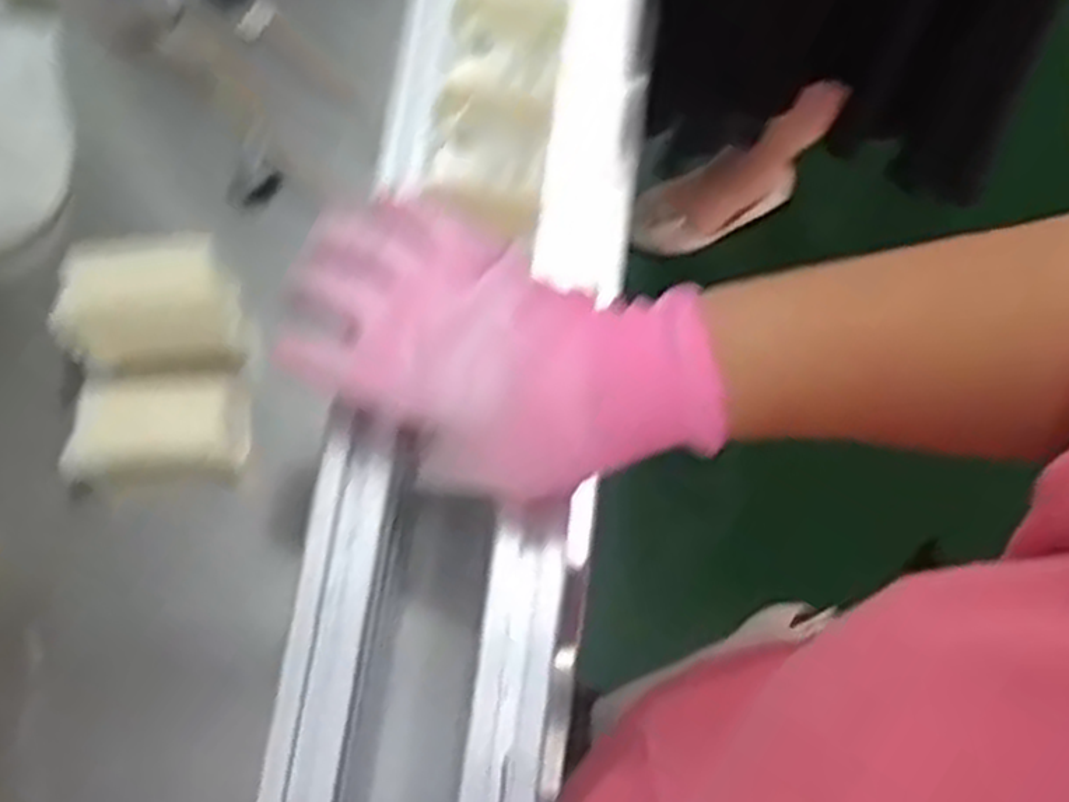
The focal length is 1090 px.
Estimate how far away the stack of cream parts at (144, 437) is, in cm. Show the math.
Endpoints: (60, 454), (252, 443)
True size ~ 9.9 cm
Apparent size = sqrt((252 - 60)**2 + (454 - 443)**2) = 192 px
Distance = focal length * true size / apparent size = 1090 * 9.9 / 192 = 56.2 cm
